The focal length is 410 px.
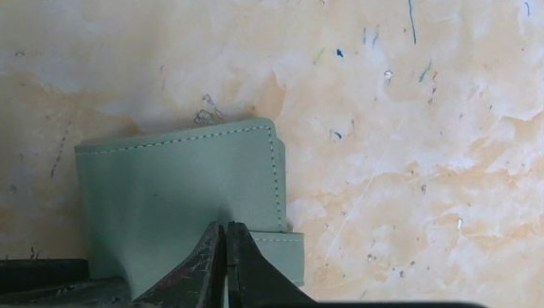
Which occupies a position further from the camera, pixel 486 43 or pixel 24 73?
pixel 486 43

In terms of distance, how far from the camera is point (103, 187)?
0.463 ft

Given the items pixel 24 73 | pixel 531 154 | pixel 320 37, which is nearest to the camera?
pixel 24 73

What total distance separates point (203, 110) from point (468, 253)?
6.11 inches

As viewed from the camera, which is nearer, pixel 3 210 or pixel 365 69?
pixel 3 210

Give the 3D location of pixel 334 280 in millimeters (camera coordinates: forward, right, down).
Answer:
(189, 28, 59)

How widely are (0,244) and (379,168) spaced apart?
6.22 inches

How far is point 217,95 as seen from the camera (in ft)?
0.53

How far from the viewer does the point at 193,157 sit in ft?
0.49

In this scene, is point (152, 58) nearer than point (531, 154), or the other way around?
point (152, 58)

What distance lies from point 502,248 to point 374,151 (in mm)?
98

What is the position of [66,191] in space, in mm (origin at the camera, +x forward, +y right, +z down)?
(145, -76, 14)

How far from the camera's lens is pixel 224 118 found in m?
0.16

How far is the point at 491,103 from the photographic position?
8.25 inches

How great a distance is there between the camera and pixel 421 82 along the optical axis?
0.637 ft

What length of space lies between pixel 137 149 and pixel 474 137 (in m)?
0.16

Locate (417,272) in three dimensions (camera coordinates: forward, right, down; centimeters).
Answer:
(20.5, 7.1, 5.9)

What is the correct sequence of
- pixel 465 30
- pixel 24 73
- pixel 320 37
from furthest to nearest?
pixel 465 30
pixel 320 37
pixel 24 73

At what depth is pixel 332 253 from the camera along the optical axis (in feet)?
0.61

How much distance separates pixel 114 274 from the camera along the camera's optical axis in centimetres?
14.6

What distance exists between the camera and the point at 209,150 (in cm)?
15.2

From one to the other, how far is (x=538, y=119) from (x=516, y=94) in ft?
0.07

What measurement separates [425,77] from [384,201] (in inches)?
2.35
